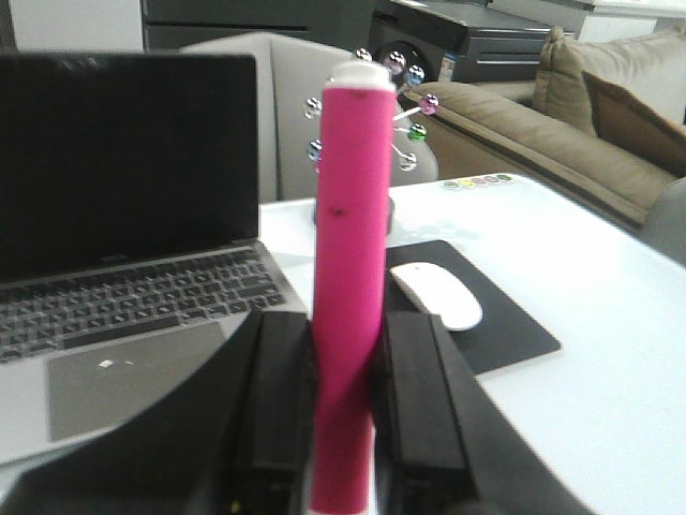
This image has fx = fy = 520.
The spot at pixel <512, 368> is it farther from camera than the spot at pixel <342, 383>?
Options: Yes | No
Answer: Yes
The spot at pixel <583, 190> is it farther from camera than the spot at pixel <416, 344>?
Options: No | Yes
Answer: Yes
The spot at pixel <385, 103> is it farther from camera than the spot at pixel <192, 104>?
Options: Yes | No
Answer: No
